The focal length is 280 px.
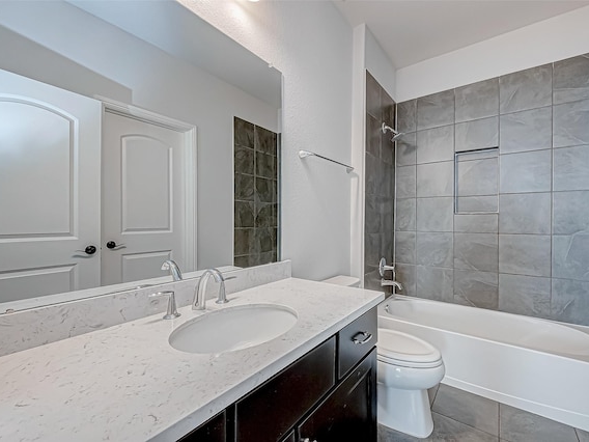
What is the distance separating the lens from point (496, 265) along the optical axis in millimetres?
2263

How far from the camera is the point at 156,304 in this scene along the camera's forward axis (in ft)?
3.09

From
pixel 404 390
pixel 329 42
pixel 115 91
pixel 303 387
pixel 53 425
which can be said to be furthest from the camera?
pixel 329 42

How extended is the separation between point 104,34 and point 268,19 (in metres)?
0.83

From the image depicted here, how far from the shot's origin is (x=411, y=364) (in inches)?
54.3

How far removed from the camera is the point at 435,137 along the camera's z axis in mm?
2556

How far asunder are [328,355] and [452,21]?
99.4 inches

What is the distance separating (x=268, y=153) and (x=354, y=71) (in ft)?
4.15

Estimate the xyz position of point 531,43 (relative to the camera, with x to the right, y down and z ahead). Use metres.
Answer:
(1.86, -1.39, 2.11)

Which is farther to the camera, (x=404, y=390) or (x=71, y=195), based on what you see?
(x=404, y=390)

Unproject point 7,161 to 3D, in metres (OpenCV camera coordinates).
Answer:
(-0.65, -0.14, 0.68)

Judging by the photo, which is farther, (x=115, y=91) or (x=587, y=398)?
(x=587, y=398)

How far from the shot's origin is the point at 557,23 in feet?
6.57

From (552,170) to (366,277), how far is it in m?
1.62

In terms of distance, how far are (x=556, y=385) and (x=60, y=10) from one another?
8.78ft

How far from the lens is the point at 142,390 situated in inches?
20.3

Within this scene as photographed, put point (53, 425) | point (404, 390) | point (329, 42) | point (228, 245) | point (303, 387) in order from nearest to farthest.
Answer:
point (53, 425) < point (303, 387) < point (228, 245) < point (404, 390) < point (329, 42)

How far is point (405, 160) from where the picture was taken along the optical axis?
8.96 ft

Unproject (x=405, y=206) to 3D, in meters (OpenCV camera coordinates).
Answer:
(1.11, -0.14, 2.73)

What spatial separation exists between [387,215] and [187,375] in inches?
92.9

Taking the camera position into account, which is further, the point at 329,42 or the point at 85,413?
the point at 329,42

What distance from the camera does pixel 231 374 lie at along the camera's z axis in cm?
56

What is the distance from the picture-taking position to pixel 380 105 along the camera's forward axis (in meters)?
2.44
